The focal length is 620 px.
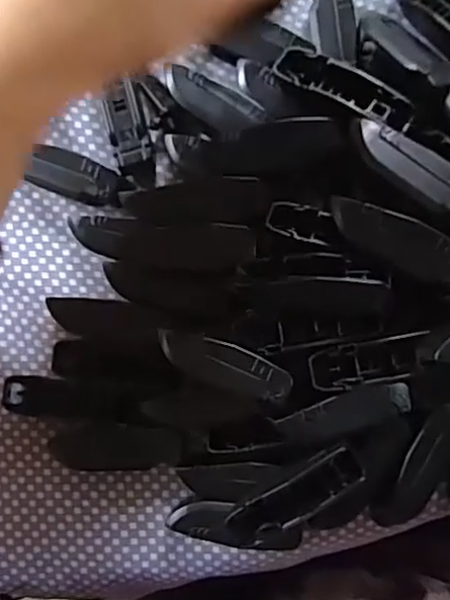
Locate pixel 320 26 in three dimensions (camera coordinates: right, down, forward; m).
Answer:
(0.038, -0.109, 0.267)

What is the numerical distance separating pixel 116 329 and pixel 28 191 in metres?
0.078

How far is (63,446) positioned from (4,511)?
0.039m

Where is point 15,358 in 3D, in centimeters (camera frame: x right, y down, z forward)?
(-9.4, 2.7, 27.7)

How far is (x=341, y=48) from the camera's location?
263 mm

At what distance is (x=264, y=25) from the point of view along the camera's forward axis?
0.267 m

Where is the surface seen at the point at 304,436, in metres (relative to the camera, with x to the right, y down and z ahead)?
(0.031, 0.054, 0.238)

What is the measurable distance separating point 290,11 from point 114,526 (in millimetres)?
235

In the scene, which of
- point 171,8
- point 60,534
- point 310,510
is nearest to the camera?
point 171,8

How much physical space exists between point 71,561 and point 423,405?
164 mm

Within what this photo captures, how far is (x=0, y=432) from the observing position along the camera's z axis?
27.1 cm

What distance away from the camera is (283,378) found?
0.763 feet

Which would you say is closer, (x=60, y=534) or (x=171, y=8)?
(x=171, y=8)

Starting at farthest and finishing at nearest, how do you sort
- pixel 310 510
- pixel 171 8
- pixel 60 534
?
pixel 60 534, pixel 310 510, pixel 171 8

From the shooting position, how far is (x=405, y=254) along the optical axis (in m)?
0.224

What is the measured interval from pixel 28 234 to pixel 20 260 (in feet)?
0.040

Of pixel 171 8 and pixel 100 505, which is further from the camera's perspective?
pixel 100 505

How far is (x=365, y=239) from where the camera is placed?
228mm

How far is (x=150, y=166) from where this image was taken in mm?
280

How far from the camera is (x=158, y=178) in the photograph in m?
0.281

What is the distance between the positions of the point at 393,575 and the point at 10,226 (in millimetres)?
270

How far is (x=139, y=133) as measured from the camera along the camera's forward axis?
0.877 feet

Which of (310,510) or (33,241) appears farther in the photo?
(33,241)
